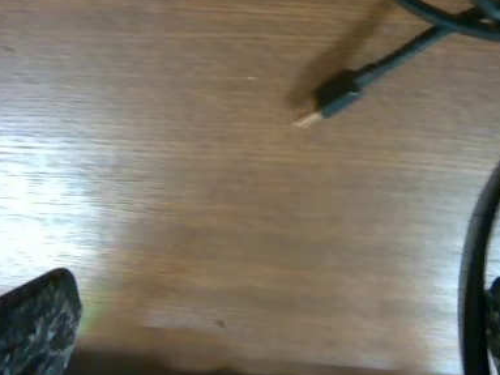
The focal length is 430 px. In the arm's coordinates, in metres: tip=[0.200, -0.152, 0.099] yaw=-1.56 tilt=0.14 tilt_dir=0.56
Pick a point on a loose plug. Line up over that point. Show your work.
Loose plug: pixel (321, 106)
Where the gripper would land: (307, 139)
Gap right in the image ≈ 0.007 m
Gap up in the image ≈ 0.016 m
Image right, in the arm's axes = (cos(yaw), sin(yaw)) = (cos(-1.56), sin(-1.56)) = (0.011, -1.000)
Image up, in the arm's axes = (-sin(yaw), cos(yaw)) = (1.000, 0.011)
Move = gap right × image right + gap up × image up = 0.007 × (0.011, -1.000) + 0.016 × (1.000, 0.011) = (0.016, -0.007) m
Goal = tip + move = (0.200, -0.152) + (0.016, -0.007) = (0.216, -0.159) m
Length of the move = √(0.016² + (-0.007)²) = 0.017 m
Lined up before the move (within 0.02 m)? 0.017 < 0.02, so yes
